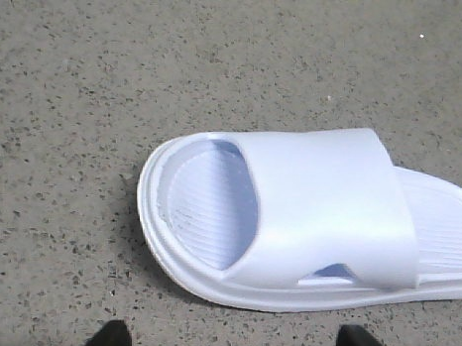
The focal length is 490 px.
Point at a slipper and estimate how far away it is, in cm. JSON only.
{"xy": [260, 220], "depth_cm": 20.8}
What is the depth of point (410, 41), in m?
0.469
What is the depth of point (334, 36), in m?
0.408
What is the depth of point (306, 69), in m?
0.364
